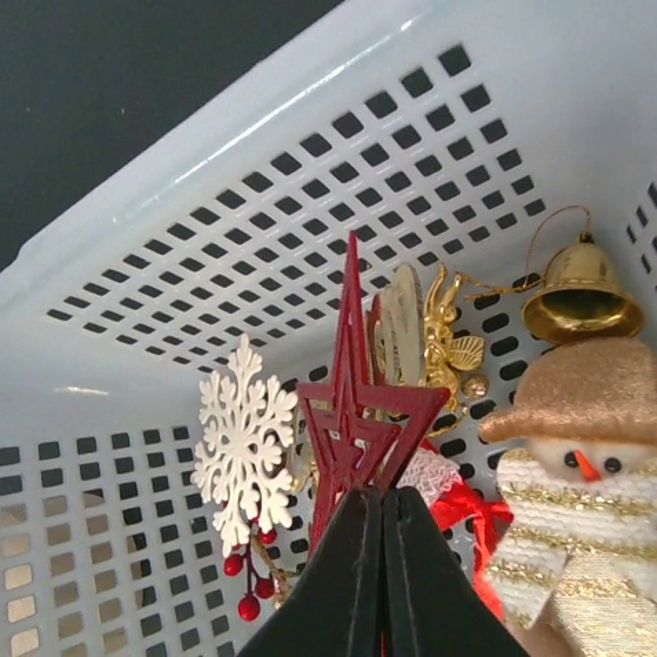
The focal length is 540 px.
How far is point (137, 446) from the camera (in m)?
0.229
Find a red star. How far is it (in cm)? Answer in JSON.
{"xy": [351, 442], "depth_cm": 11.4}
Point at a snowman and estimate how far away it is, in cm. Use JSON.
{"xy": [581, 566], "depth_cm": 16.3}
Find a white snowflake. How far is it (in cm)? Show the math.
Pixel: (244, 416)
Opposite edges: (239, 545), (249, 340)
Span in the image = sqrt((249 - 239)^2 + (545 - 340)^2) = 205 px
Actual span ≈ 8.5 cm
Distance from the camera = focal length * actual span / span in the image = 540 * 8.5 / 205 = 22.4 cm
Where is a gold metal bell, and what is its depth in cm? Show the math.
Pixel: (581, 302)
Opposite edges: (539, 337), (616, 278)
Span in the image = sqrt((616 - 539)^2 + (337 - 278)^2) = 97 px
Actual span ≈ 3.0 cm
Distance from the camera = focal length * actual span / span in the image = 540 * 3.0 / 97 = 16.7 cm
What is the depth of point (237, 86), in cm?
14.2
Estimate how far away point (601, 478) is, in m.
0.164
